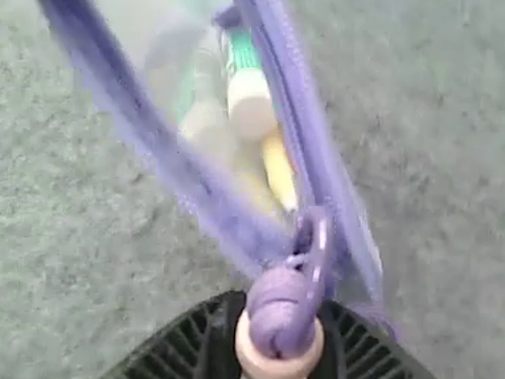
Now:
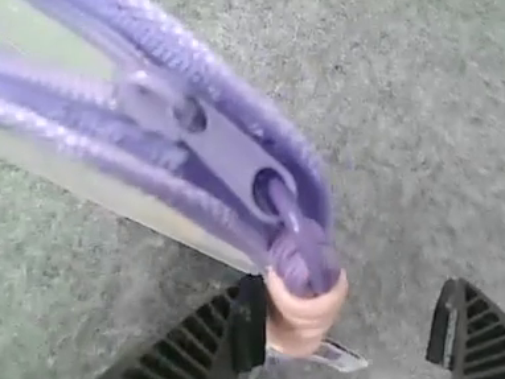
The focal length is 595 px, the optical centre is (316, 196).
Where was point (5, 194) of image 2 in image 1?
[31, 214]
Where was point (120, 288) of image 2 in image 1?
[134, 292]
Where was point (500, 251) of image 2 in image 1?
[490, 251]
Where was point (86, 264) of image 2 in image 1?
[102, 272]
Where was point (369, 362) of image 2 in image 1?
hidden
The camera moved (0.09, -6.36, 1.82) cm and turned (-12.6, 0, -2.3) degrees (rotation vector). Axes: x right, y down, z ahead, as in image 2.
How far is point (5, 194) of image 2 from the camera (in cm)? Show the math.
Same point in image 1: (31, 214)
Lens distortion: small
With the camera's turn undone = (31, 214) rotated by (12.6, 0, 2.3) degrees = (27, 70)
Shift in y = 70 − 194 = -124 px
Pixels from centre = 70 − 196 = -126 px
Depth = (focal length × move down − pixels from centre × move ahead) / shift = (595 × (-6.36) − (-126) × 1.82) / (-124) = (-3784.2 − (-229.32)) / (-124) = -3554.88 / (-124) = 28.7 cm
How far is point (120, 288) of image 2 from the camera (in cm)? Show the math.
Same point in image 1: (134, 292)
Lens distortion: small
With the camera's turn undone = (134, 292) rotated by (12.6, 0, 2.3) degrees = (135, 153)
Shift in y = 153 − 288 = -135 px
Pixels from centre = 153 − 196 = -43 px
Depth = (focal length × move down − pixels from centre × move ahead) / shift = (595 × (-6.36) − (-43) × 1.82) / (-135) = (-3784.2 − (-78.26)) / (-135) = -3705.94 / (-135) = 27.5 cm
